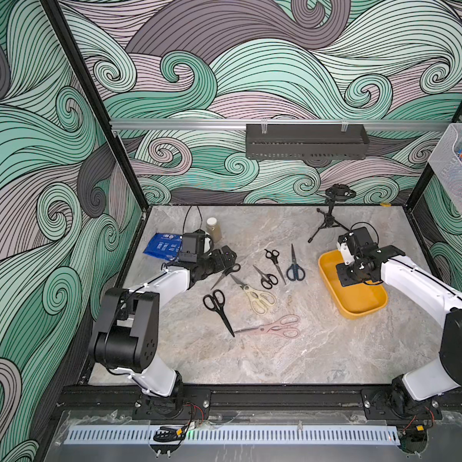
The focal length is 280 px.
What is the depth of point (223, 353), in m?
0.839
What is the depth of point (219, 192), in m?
1.233
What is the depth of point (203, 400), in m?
0.752
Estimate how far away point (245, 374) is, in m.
0.803
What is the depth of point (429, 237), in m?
1.143
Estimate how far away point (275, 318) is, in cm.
90.8
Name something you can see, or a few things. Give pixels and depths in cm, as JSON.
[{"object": "large black scissors", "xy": [215, 302], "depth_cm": 94.0}, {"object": "cream kitchen scissors", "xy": [258, 300], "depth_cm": 93.8}, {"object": "pink scissors", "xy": [282, 327], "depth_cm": 88.5}, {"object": "black mini tripod", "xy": [338, 191], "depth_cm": 88.6}, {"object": "black base rail", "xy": [109, 399], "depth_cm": 76.0}, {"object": "small spice bottle", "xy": [214, 230], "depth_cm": 104.8}]
